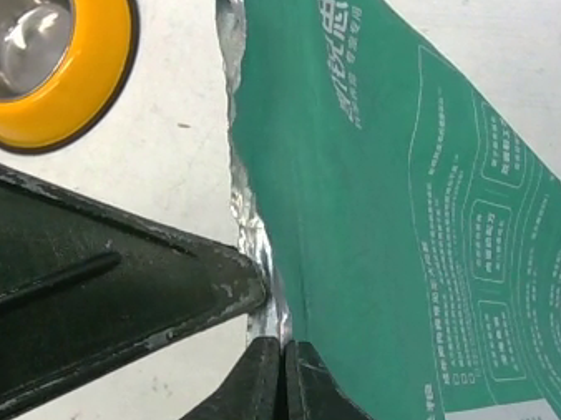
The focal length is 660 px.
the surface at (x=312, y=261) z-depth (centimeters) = 15.9
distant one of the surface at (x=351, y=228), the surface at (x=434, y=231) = surface at (x=434, y=231)
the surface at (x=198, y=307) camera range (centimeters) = 15.2
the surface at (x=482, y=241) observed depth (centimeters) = 22.5
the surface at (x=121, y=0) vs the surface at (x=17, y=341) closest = surface at (x=17, y=341)
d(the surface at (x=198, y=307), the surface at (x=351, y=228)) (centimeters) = 4.6
